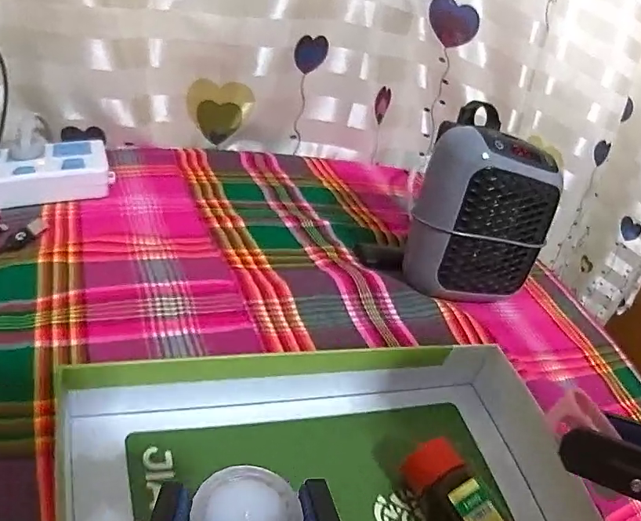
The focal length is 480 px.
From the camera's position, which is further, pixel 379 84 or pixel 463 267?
pixel 379 84

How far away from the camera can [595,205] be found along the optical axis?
852 millimetres

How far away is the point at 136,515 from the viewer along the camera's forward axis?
0.532 ft

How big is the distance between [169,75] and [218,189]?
13.2 centimetres

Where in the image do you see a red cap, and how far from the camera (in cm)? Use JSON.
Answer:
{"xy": [432, 464], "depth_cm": 19.9}

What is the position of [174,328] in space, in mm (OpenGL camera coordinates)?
(-82, -37, -261)

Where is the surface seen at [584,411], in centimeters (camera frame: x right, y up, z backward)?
(11.3, -5.5, -17.3)

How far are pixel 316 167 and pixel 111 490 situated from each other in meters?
0.420

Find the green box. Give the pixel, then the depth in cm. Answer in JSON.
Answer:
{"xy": [499, 379], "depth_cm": 26.8}

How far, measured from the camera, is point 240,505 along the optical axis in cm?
9.9

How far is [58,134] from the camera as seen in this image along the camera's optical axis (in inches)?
16.49

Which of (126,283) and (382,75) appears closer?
(126,283)

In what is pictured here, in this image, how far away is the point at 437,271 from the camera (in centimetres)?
34.0

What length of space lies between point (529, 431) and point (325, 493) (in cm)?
18.9

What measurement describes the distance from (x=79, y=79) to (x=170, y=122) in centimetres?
10.5

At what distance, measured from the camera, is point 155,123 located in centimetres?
45.9

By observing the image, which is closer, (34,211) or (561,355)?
(34,211)

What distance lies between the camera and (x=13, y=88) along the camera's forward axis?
0.367 metres

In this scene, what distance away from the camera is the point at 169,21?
1.318ft
